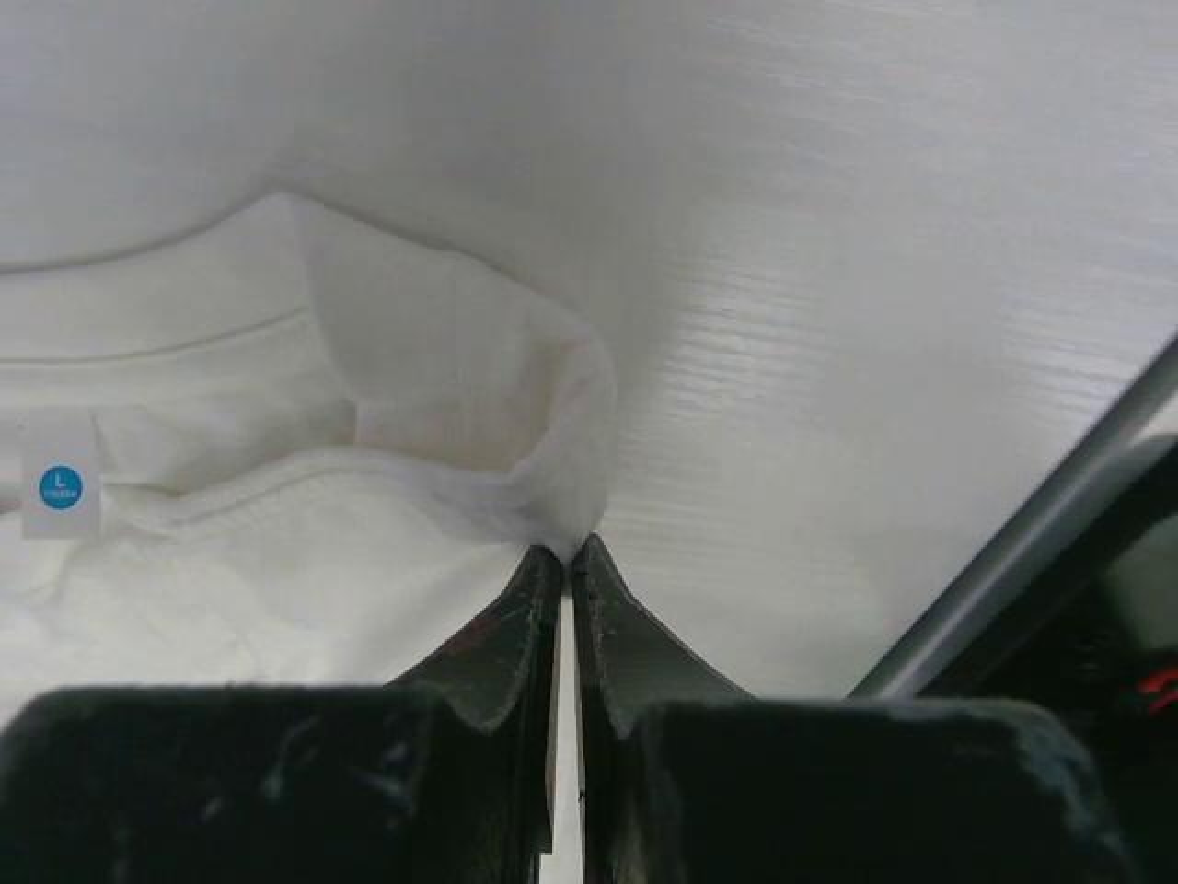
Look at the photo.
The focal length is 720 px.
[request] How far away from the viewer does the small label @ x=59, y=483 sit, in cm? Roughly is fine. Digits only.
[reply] 14
